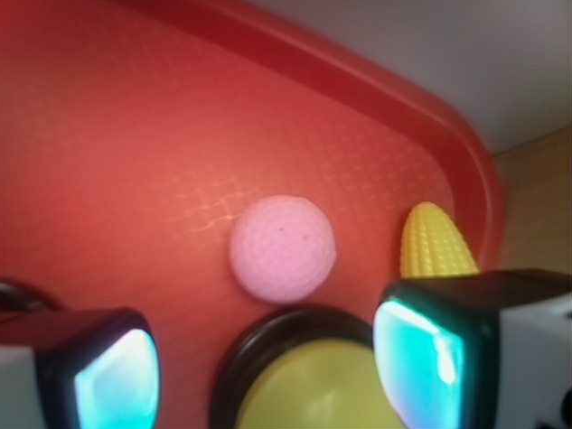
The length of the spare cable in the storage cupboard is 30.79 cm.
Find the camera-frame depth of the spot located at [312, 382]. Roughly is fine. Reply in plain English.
In camera coordinates, the spot located at [312, 382] has a depth of 100 mm.
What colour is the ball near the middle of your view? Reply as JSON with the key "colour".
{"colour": "pink"}
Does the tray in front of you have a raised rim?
Yes, the tray has a raised rim.
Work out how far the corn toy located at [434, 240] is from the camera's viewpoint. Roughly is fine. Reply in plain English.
The z-distance from the camera to the corn toy located at [434, 240] is 132 mm.
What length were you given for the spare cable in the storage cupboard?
The spare cable in the storage cupboard is 30.79 cm long.
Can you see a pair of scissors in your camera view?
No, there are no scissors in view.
